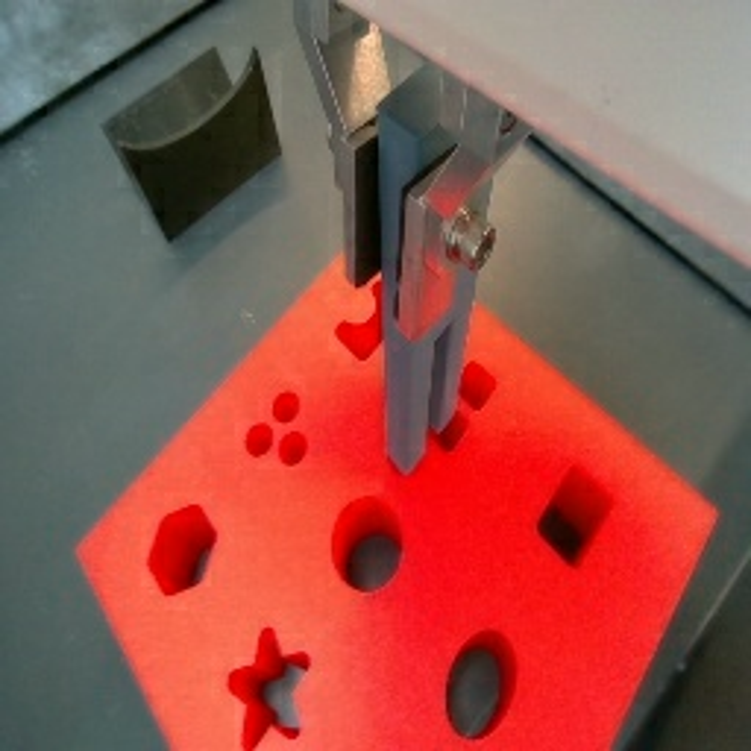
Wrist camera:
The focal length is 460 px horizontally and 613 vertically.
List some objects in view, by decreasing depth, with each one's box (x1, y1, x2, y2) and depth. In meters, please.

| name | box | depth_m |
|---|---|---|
| dark curved block | [103, 50, 282, 238] | 0.362 |
| red shape sorting board | [79, 264, 716, 751] | 0.224 |

